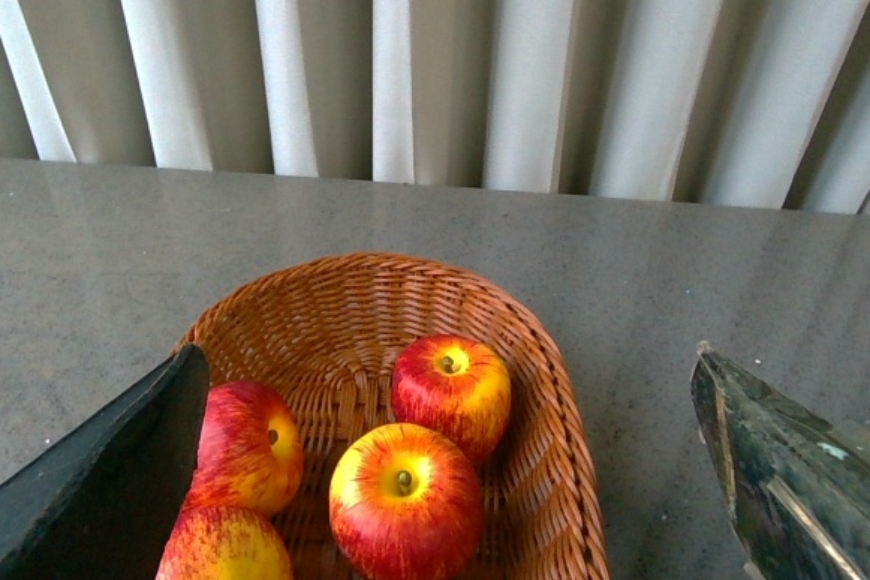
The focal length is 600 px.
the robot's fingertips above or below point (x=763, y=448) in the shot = above
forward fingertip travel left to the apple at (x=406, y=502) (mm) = 93
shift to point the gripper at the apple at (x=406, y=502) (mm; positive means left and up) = 1, -163
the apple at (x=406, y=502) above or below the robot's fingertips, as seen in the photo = below
